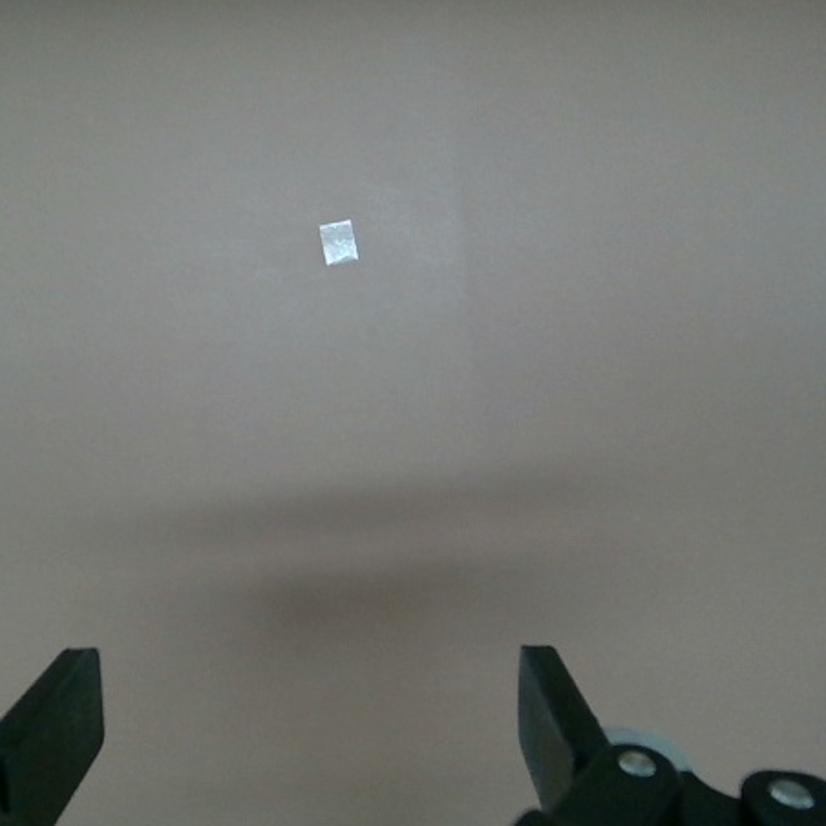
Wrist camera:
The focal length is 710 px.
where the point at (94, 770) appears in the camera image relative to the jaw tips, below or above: below
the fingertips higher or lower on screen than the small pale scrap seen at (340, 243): lower
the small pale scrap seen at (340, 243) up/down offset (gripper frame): up 0.14 m
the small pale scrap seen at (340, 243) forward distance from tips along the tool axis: 0.37 m
